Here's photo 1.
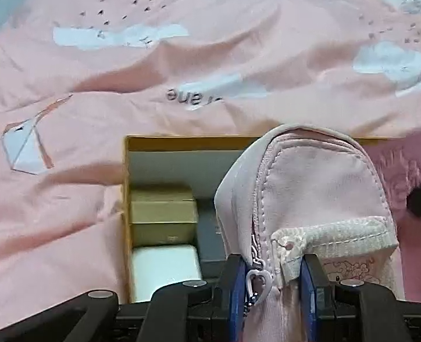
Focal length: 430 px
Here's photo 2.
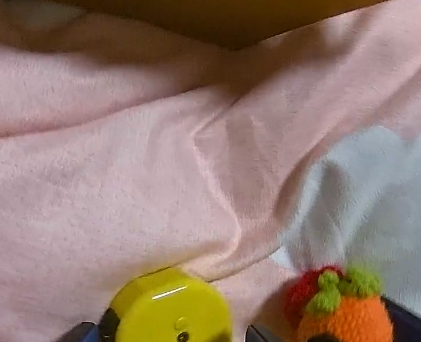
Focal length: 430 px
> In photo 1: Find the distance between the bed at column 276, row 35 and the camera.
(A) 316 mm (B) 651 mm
(B)
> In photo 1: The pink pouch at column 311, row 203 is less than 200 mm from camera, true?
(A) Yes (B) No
(A)
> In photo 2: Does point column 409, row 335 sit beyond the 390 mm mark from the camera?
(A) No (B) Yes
(A)
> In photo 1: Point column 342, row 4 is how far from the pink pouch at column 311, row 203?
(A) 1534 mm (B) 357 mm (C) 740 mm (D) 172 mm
(C)
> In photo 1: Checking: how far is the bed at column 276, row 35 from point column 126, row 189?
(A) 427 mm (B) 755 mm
(A)
